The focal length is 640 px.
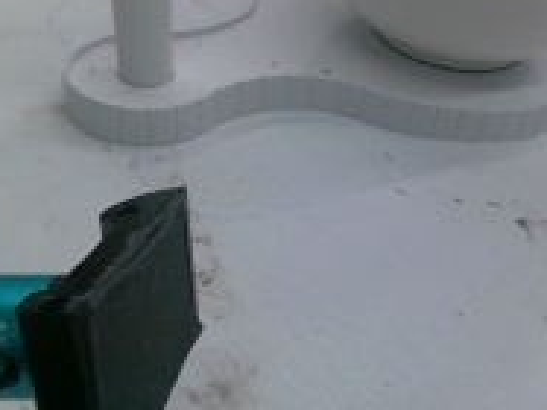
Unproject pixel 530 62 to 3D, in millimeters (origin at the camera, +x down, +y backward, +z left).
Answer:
(-67, -290, -122)

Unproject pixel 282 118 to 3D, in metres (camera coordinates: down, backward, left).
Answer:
(-0.035, -0.261, -0.004)

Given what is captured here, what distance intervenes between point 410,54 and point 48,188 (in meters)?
0.157

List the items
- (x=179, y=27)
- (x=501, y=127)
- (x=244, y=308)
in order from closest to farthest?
(x=244, y=308) < (x=501, y=127) < (x=179, y=27)

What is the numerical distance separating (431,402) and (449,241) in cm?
6.5

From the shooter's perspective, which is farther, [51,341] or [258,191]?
[258,191]

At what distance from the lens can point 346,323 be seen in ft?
0.612

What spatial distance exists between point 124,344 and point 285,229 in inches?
5.27

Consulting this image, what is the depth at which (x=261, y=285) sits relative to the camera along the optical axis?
0.641 ft

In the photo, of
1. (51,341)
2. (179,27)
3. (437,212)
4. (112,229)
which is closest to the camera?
(51,341)

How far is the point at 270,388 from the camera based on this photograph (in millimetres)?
169

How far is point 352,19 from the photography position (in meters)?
0.305

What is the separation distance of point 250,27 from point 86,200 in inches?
4.62

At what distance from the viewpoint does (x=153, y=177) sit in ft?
0.751

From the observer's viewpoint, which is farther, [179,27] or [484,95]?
[179,27]

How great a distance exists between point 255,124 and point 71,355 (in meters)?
0.191

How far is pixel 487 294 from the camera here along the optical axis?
0.198 meters

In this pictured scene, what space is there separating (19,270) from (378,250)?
11.0 cm

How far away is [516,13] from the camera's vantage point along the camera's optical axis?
0.229 m

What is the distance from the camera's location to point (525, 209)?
0.232 m

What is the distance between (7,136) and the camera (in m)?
0.240

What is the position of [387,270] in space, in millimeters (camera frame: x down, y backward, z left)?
(21, -203, -37)

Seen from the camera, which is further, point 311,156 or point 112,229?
point 311,156
